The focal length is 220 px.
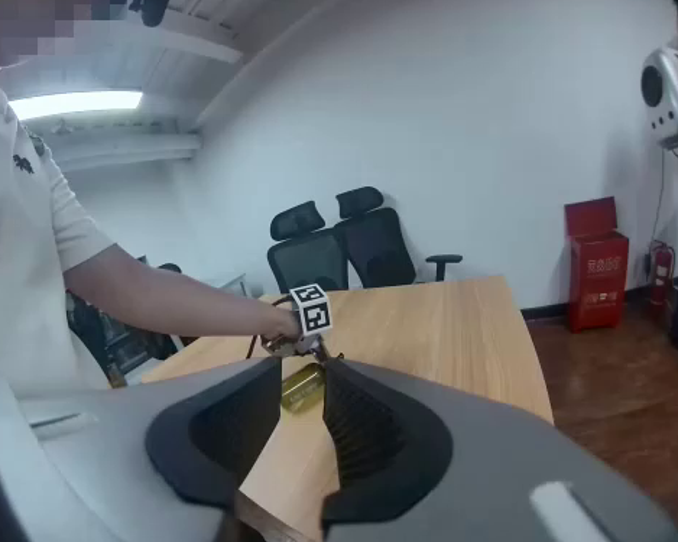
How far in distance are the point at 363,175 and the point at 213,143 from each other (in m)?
1.32

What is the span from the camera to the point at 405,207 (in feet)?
4.06

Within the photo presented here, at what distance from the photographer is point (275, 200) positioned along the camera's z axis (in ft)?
4.91

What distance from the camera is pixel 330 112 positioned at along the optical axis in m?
1.12

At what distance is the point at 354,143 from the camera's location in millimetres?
1171

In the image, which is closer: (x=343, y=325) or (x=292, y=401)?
(x=292, y=401)

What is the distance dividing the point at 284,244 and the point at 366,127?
82.0 centimetres

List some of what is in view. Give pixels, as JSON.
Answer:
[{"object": "bottle", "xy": [304, 386]}, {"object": "red box", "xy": [597, 262]}]

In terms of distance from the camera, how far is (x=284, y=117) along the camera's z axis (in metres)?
1.22

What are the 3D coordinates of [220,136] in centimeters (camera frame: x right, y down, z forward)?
(-93.9, -110.8, 143.4)

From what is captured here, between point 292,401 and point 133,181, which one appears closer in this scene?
point 292,401

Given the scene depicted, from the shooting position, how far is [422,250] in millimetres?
1306

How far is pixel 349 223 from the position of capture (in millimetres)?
1223

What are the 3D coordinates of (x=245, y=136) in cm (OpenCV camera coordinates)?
(-67.8, -101.3, 136.7)

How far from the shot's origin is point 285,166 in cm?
136.6

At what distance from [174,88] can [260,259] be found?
1.60 metres

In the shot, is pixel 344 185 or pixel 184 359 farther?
pixel 344 185

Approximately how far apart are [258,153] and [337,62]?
0.81 m
